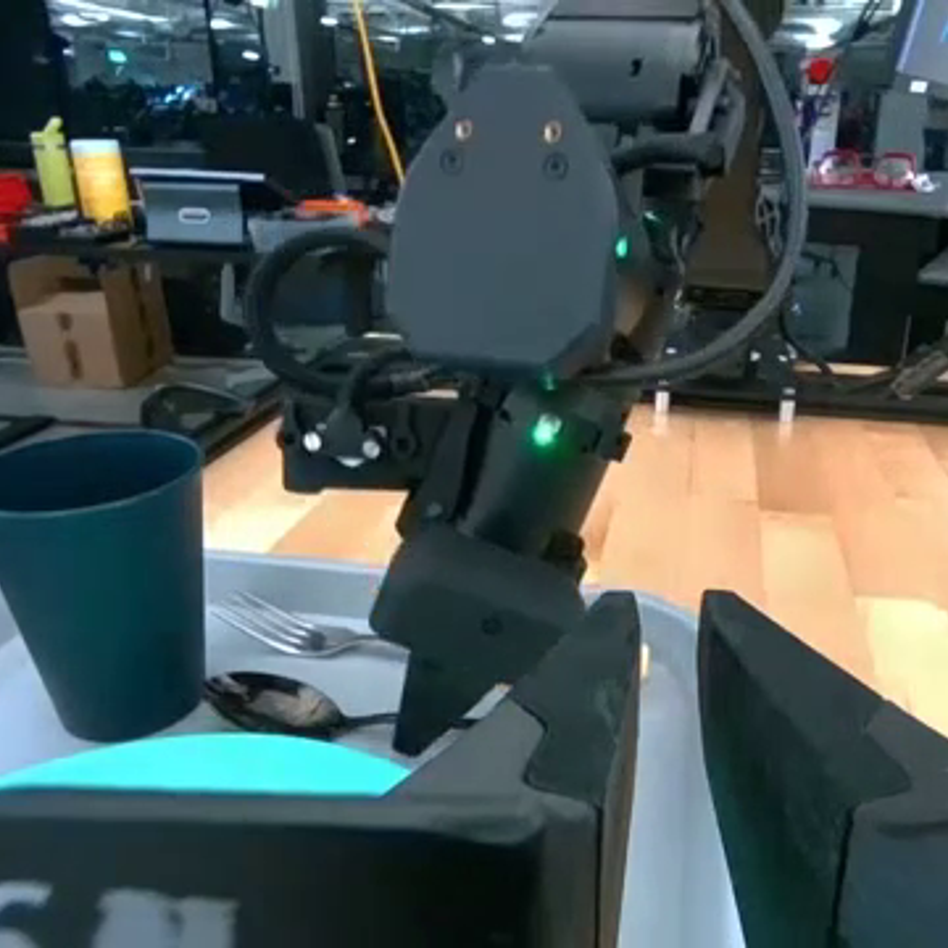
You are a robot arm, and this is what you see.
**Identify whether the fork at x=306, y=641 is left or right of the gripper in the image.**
left

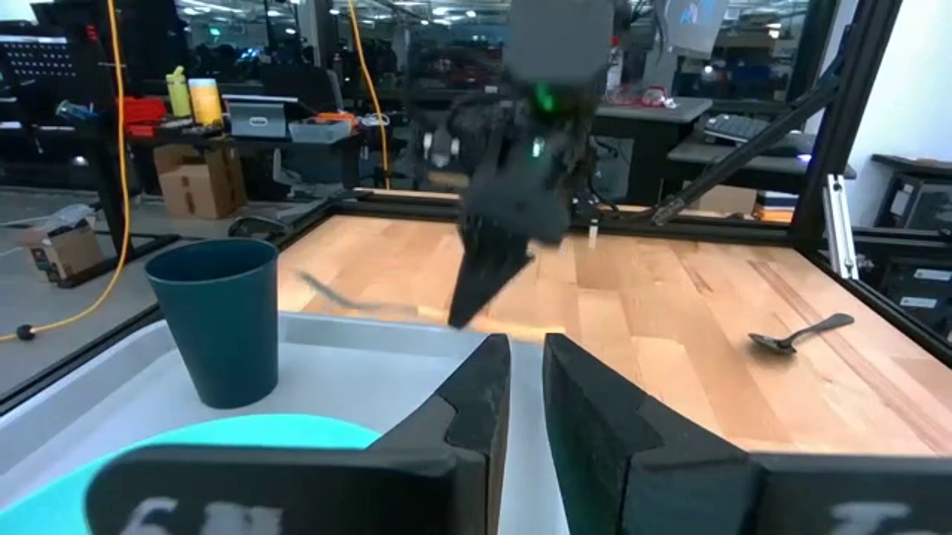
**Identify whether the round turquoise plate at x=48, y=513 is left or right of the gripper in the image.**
left

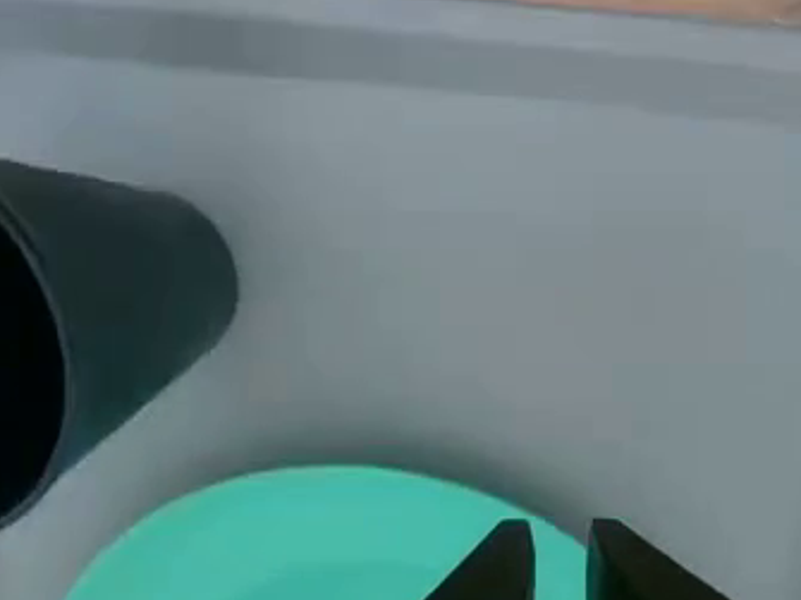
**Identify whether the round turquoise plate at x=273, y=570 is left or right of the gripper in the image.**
left

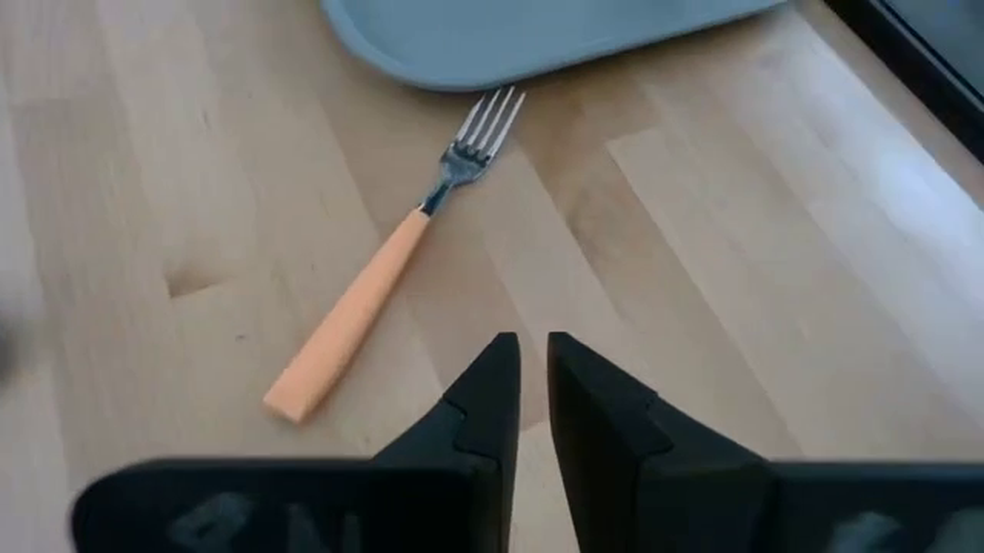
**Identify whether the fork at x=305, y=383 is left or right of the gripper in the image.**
left

